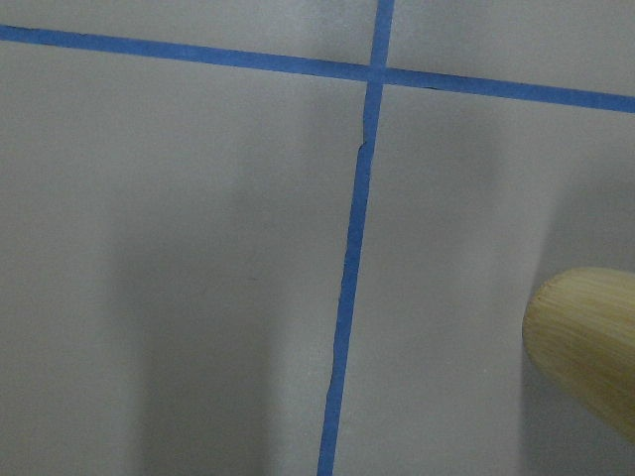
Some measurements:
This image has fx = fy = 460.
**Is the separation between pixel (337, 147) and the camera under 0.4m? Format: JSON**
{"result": true}

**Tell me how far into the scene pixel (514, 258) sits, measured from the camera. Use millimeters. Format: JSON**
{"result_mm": 294}

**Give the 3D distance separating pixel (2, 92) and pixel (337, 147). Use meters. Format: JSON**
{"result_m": 0.218}

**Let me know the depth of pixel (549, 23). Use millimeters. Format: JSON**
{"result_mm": 285}

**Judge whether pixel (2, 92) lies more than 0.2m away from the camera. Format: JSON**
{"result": true}

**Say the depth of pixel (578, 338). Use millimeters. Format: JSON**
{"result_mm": 236}

